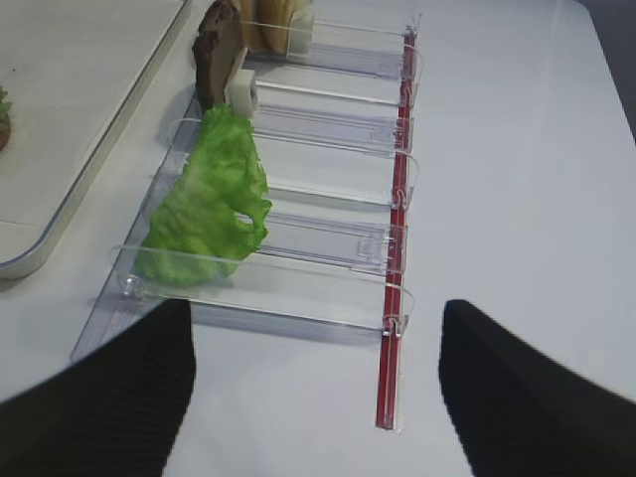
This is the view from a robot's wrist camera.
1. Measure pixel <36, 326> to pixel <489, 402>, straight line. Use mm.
281 mm
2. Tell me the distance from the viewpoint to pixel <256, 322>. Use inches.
11.8 in
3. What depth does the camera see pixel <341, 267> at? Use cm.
32.9 cm
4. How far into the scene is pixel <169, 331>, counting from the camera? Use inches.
4.0 in
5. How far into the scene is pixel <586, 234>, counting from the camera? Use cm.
36.2 cm
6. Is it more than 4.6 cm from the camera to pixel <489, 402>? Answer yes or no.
Yes
